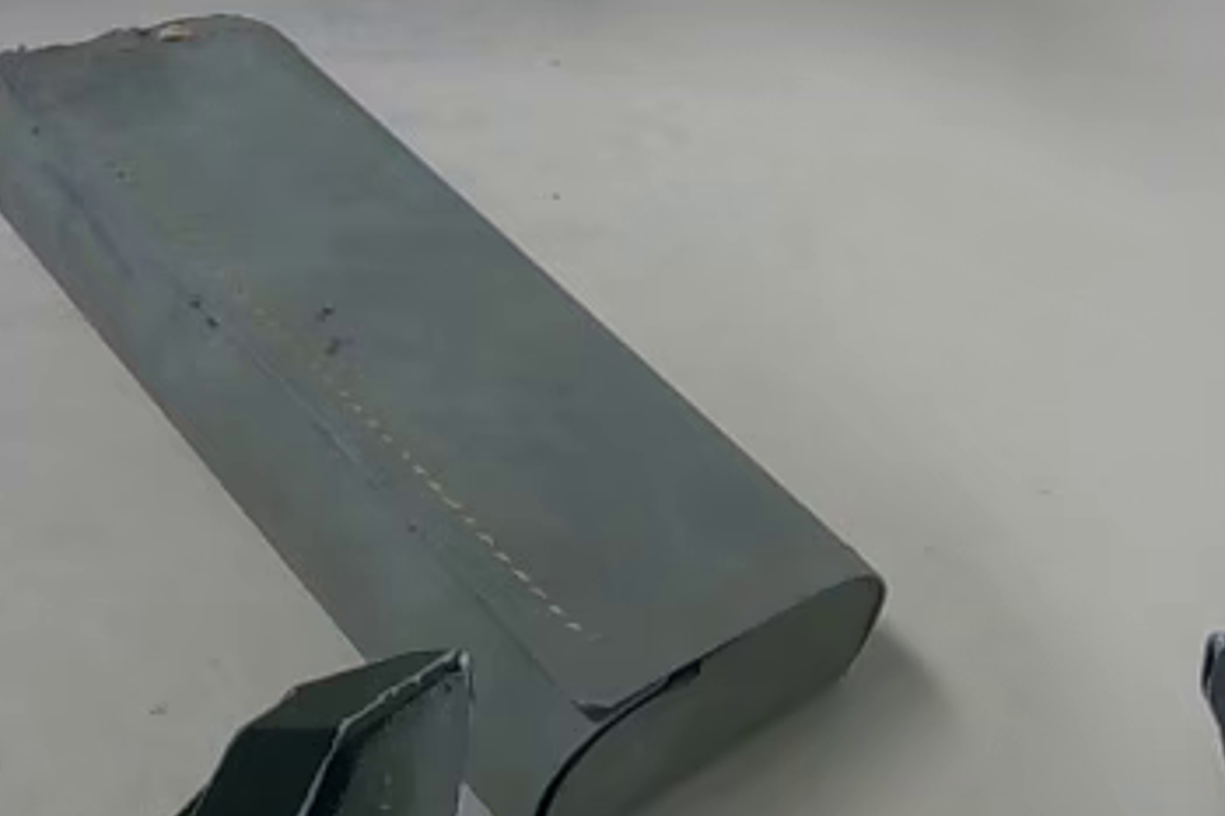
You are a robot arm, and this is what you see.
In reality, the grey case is 5.0 cm wide.
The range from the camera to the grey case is 15.9 cm.
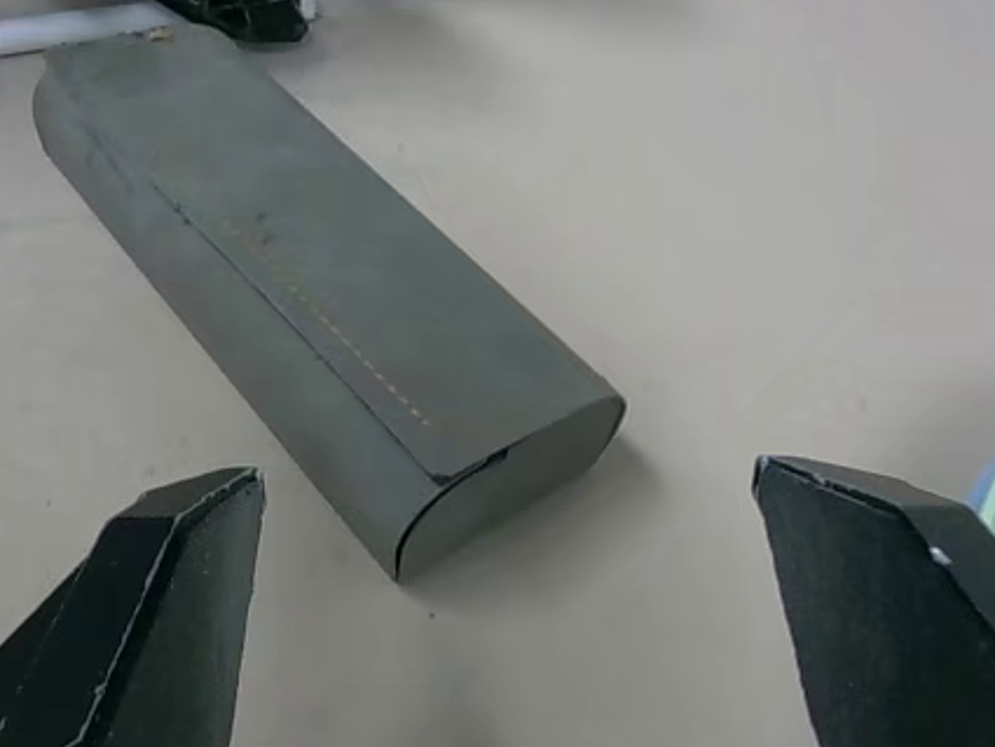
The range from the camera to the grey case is 15.6 cm.
